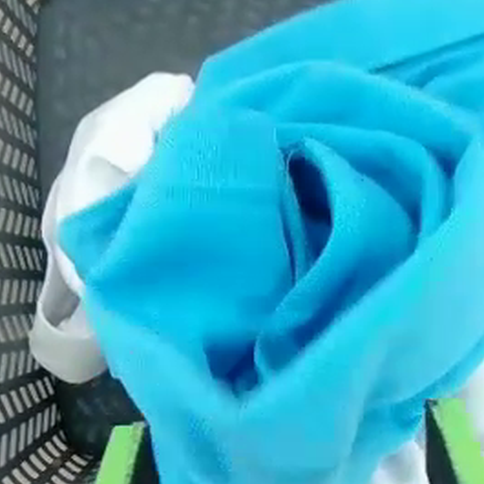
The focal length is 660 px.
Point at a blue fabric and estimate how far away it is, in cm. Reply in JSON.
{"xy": [307, 269], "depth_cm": 19.7}
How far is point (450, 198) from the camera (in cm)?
18.5
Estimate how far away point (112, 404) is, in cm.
35.6
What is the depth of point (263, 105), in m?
0.228
